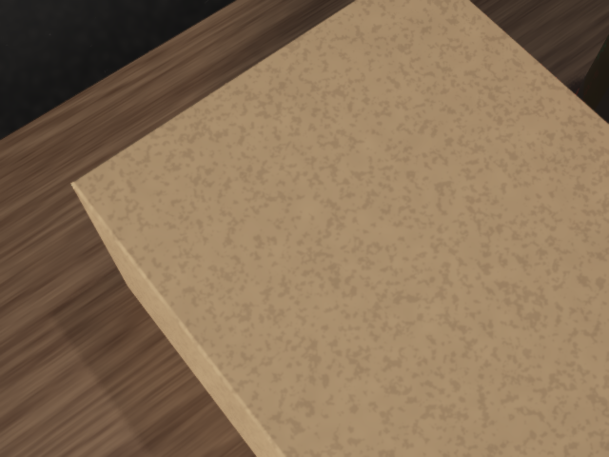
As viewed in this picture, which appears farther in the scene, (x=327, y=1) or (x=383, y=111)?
(x=327, y=1)

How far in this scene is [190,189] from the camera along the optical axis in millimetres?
222

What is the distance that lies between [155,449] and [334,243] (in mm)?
111

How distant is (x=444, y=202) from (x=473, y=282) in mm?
25

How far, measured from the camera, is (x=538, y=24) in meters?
0.35

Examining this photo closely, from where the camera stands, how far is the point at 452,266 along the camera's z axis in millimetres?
213

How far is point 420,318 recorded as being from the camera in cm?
20.7

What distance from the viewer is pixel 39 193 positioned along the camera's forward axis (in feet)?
1.04

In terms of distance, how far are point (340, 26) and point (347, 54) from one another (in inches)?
0.44

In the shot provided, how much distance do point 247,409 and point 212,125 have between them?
0.274ft

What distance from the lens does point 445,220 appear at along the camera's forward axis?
219 mm

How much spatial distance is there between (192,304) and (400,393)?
2.29 inches

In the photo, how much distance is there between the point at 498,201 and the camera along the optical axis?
221 millimetres

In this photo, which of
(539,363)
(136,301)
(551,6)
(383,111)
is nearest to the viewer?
(539,363)

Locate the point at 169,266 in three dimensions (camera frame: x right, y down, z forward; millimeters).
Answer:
(-36, 10, 212)

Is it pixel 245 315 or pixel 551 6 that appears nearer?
pixel 245 315

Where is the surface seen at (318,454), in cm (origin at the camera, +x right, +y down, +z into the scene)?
(0.3, 5.5, 19.2)

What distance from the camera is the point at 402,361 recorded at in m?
0.20

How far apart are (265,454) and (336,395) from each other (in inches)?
1.89

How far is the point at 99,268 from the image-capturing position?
0.993 ft

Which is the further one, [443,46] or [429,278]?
[443,46]

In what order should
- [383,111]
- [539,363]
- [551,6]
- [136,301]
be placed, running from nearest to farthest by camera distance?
[539,363], [383,111], [136,301], [551,6]

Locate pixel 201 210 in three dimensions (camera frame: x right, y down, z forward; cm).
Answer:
(-2.9, -0.5, 21.9)
